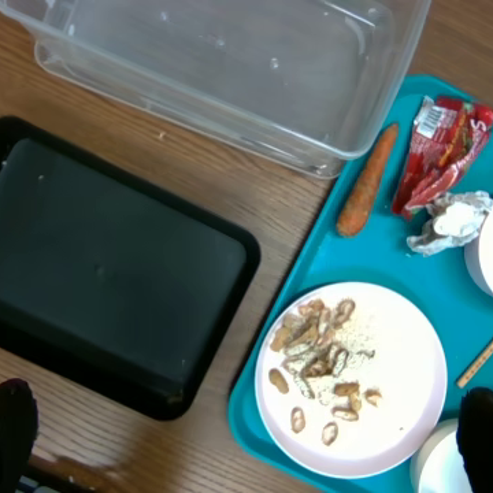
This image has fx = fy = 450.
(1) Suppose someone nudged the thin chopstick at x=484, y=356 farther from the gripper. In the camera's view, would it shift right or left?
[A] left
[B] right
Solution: [B] right
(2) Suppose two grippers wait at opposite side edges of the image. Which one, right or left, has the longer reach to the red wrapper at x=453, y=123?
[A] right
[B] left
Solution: [B] left
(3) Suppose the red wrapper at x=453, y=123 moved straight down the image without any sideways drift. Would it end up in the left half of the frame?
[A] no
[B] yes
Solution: [A] no
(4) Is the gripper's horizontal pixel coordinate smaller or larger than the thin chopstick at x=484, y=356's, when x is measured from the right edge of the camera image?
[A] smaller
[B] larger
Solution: [B] larger
